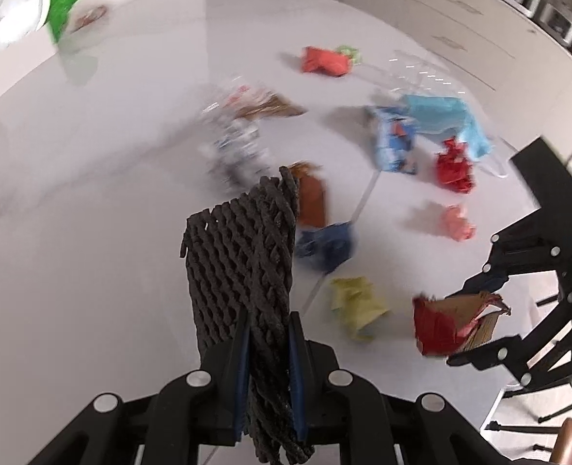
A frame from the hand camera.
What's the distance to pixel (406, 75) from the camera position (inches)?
17.8 in
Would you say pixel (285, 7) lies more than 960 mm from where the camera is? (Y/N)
N
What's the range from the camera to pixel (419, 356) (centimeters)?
22.2 cm
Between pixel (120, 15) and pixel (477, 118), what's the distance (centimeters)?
83.2 cm
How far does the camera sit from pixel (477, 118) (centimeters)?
43.1 cm
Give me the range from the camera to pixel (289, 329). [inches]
4.2 in
